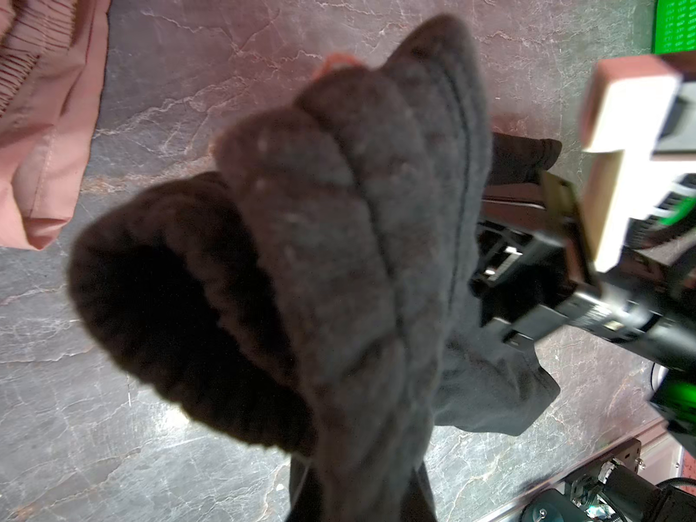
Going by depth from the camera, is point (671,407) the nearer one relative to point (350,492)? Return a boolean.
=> false
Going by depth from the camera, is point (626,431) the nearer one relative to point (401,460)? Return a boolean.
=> false
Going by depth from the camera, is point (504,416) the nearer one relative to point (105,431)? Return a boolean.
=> false
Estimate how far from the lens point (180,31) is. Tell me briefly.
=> 20.3cm, roughly.
